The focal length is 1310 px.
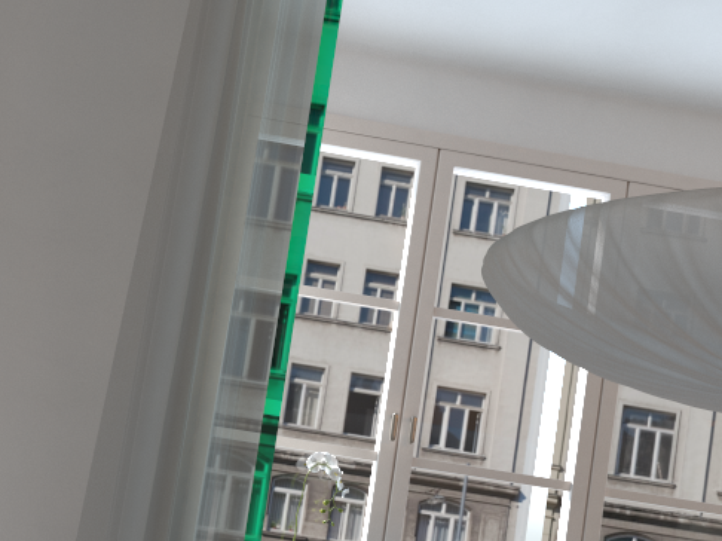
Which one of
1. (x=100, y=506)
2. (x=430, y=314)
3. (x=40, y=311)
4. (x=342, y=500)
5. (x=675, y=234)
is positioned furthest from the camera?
(x=342, y=500)

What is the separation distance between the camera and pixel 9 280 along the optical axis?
137 inches

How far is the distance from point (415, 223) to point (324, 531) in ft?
182

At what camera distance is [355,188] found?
62.2m

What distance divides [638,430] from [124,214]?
52.4m

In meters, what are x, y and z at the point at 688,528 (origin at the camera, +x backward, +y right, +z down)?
(-52.38, 13.01, 10.26)

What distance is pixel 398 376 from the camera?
179 inches

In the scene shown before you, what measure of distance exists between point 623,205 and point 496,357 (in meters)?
57.4

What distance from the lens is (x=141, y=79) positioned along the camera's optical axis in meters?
3.63

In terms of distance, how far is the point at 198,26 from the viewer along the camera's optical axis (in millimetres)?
1861

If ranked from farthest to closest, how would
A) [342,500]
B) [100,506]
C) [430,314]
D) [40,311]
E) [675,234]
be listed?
[342,500] > [430,314] > [40,311] > [675,234] > [100,506]

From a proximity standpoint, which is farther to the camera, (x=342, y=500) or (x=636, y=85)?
(x=342, y=500)

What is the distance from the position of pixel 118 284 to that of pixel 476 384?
55.9 m

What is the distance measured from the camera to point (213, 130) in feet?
6.00

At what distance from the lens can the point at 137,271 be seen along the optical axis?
179 centimetres

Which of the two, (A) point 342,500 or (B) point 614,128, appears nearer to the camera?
(B) point 614,128

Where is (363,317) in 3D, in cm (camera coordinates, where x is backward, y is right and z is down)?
(-6090, 9, 218)

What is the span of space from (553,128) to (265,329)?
4.11 meters

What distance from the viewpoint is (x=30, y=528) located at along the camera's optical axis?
338cm

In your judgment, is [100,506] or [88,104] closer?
[100,506]

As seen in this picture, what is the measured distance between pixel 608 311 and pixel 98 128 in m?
1.92

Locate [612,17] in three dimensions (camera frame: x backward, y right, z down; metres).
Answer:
(-4.20, 0.77, -0.77)

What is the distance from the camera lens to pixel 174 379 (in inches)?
72.9
